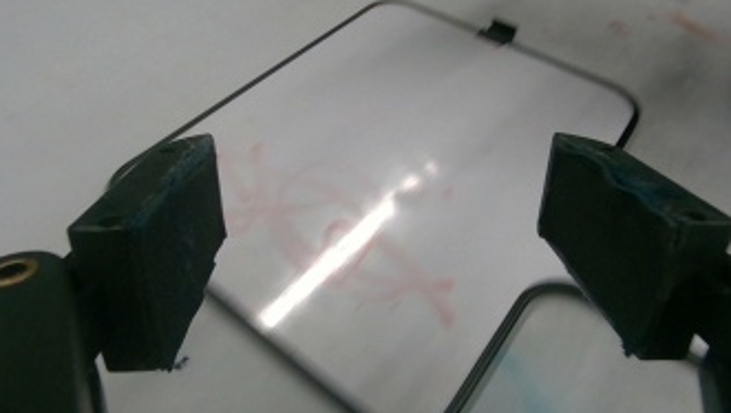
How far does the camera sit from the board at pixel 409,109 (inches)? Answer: It's 9.0 inches away.
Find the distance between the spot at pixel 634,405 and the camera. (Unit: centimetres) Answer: Somewhere near 15.1 centimetres.
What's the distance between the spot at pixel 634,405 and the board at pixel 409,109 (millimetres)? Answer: Around 148 millimetres.
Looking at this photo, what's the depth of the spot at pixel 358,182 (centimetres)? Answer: Depth: 19.8 centimetres.
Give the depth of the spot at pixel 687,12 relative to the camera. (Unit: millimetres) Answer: Approximately 304 millimetres.
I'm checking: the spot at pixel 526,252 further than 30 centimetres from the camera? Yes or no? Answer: no
